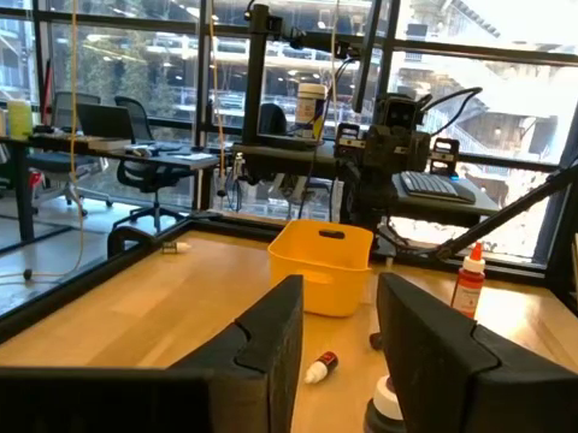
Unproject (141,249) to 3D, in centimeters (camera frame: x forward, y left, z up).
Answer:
(65.3, 24.5, -5.5)

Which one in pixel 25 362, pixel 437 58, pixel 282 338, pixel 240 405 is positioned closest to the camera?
pixel 240 405

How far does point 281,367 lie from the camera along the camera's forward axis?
6.9 cm

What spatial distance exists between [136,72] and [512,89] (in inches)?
114.89

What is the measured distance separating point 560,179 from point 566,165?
0.026 meters

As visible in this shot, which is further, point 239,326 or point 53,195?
point 53,195

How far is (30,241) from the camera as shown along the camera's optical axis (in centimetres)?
269.7

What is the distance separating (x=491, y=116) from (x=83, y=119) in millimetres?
2685

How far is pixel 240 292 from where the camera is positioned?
0.567m

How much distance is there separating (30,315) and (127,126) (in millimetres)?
1973

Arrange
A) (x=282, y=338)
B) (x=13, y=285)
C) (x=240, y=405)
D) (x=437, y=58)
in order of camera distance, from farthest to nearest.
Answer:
(x=437, y=58), (x=13, y=285), (x=282, y=338), (x=240, y=405)

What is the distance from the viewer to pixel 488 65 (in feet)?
8.818

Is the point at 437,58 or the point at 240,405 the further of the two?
the point at 437,58

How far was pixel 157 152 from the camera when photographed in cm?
205.4

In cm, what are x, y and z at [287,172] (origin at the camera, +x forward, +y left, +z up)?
(110.6, 0.5, 12.4)

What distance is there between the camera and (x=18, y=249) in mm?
2568

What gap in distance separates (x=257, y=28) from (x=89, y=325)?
858 mm

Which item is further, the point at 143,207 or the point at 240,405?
the point at 143,207

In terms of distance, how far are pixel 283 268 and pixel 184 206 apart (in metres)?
2.911

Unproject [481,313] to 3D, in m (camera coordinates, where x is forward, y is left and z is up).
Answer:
(0.579, -0.291, -0.147)

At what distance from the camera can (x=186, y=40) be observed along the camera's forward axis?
316.3 centimetres

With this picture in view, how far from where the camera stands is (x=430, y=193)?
105.6 centimetres

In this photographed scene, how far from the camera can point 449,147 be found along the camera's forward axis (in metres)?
0.584
